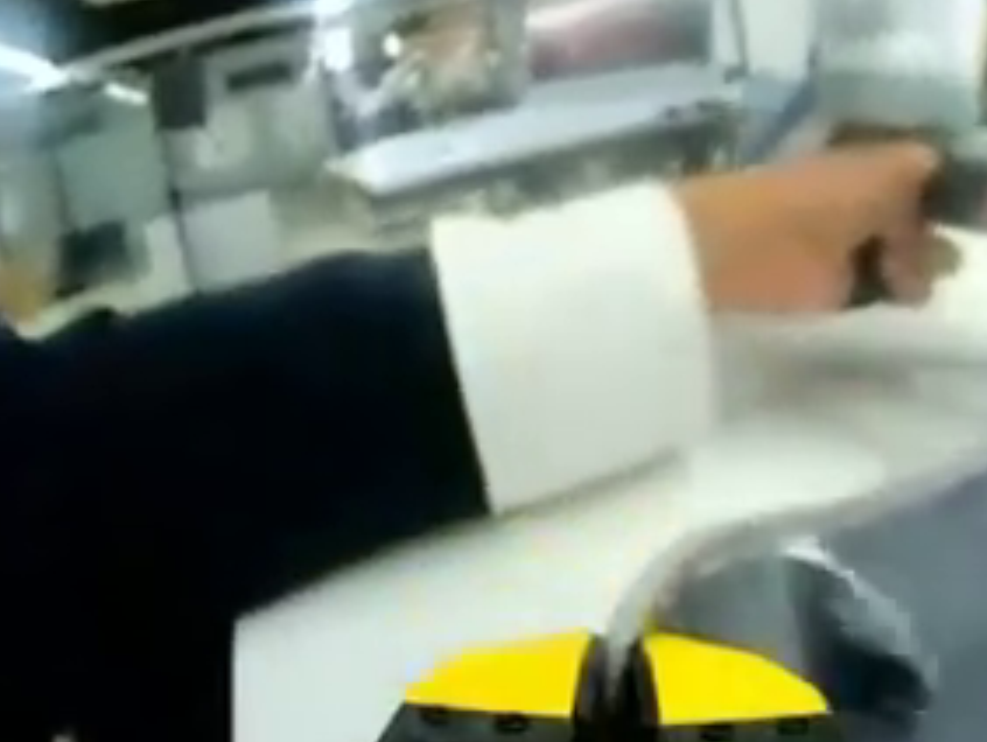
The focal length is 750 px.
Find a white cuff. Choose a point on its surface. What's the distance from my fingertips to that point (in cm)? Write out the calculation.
Where the fingertips would meet: at (656, 599), depth ≈ 12.8 cm
White cuff: at (547, 348), depth ≈ 23.5 cm
Ahead = object depth - fingertip depth = 23.5 - 12.8 = 10.7 cm
Right of the fingertips ≈ -2.6 cm
Down from the fingertips ≈ -3.9 cm
Straight-line distance = √(ahead² + right² + down²) = √(10.7² + (-2.6)² + (-3.9)²) = 11.7 cm
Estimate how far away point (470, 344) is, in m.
0.230
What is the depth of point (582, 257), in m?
0.241
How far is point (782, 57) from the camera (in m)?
4.539
